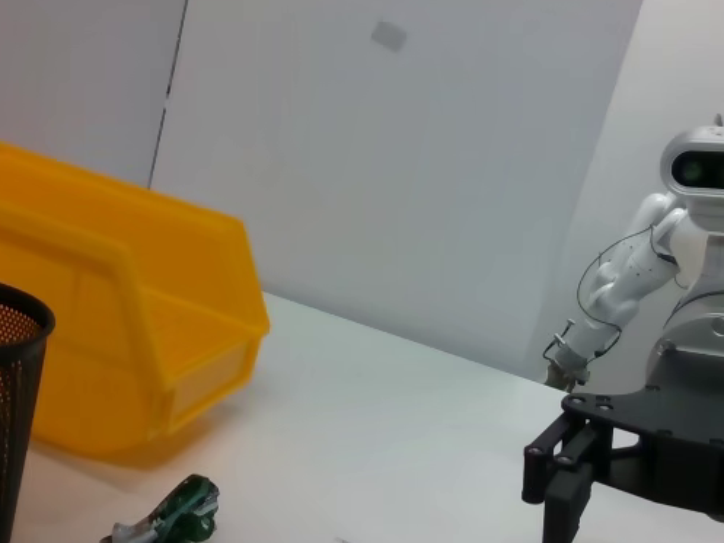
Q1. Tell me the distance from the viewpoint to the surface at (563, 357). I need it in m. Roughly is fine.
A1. 2.15 m

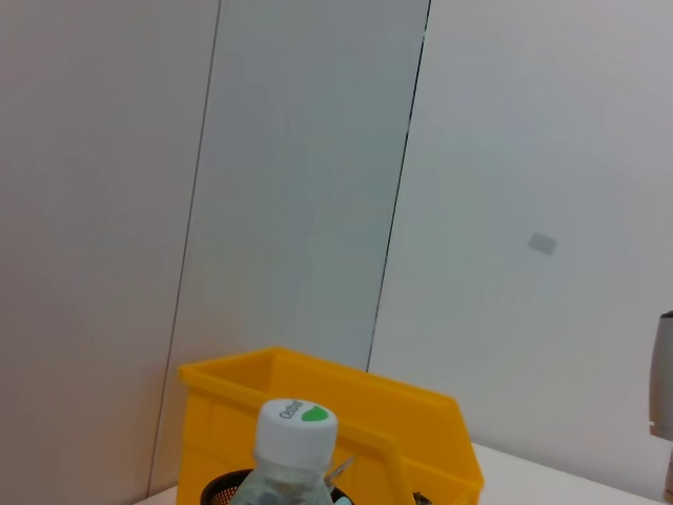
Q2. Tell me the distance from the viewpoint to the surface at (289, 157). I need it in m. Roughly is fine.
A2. 0.64 m

